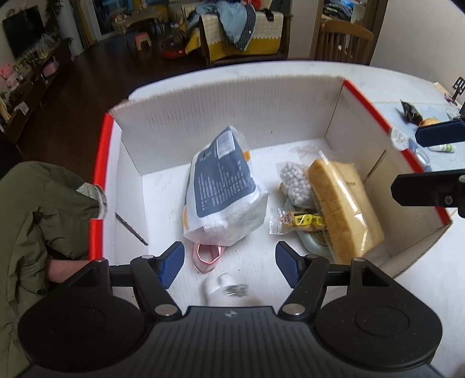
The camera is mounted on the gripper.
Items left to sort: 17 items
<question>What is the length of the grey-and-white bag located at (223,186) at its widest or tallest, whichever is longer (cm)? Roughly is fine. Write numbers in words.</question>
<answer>twelve centimetres</answer>
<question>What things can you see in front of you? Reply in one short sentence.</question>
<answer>I see a red-edged white box holding a grey-and-white bag, a yellowish packet, a clear packet and a few small items, with a white table behind it.</answer>
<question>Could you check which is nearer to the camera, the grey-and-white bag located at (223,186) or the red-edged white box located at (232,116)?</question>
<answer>the grey-and-white bag</answer>
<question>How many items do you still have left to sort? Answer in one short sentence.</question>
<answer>I have 17 items left to sort.</answer>
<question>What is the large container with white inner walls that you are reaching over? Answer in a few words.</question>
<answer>An open box</answer>
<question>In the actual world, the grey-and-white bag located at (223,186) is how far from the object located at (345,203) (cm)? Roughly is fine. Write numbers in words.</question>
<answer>eleven centimetres</answer>
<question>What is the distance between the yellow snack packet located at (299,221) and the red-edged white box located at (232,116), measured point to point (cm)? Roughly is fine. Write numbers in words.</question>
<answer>thirteen centimetres</answer>
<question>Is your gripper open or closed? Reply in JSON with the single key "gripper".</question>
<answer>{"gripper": "open"}</answer>
